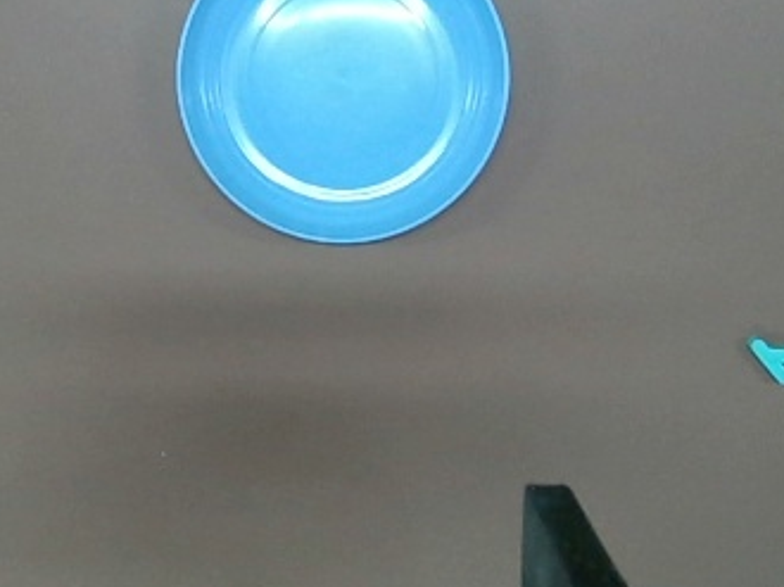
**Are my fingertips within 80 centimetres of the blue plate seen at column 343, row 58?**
Yes.

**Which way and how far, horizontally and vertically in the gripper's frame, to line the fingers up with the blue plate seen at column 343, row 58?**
2.9 centimetres right, then 8.7 centimetres up.

